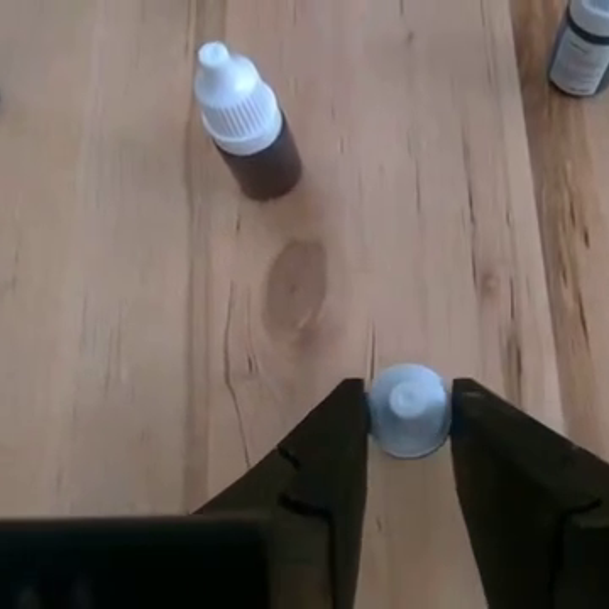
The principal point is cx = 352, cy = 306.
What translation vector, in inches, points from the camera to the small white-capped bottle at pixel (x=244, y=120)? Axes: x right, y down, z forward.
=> (-1.0, -1.6, 4.8)
